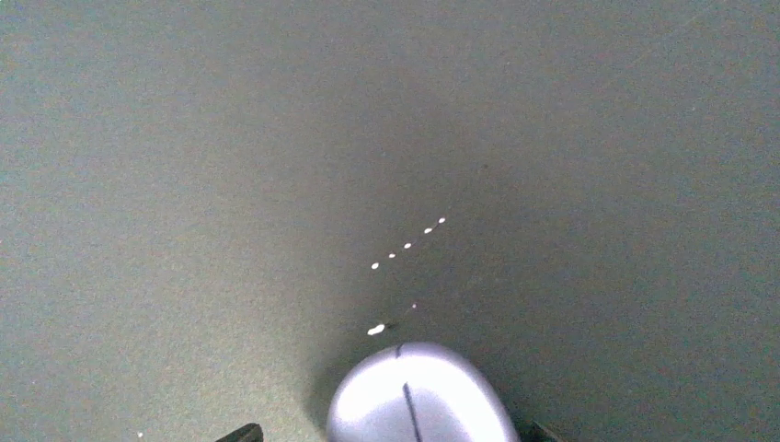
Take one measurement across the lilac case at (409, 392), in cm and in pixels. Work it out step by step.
Actual size ~ 4.3 cm
Edge pixels: (335, 392), (495, 392)
Size in the image = 495 - 335 = 160 px
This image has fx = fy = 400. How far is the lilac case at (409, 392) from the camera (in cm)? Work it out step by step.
Depth = focal length * actual size / size in the image = 400 * 4.3 / 160 = 10.8 cm
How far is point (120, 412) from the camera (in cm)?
13.9
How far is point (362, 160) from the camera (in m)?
0.144
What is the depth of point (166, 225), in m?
0.156
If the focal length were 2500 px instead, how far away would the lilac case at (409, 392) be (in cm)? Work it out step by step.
Depth = focal length * actual size / size in the image = 2500 * 4.3 / 160 = 67.2 cm
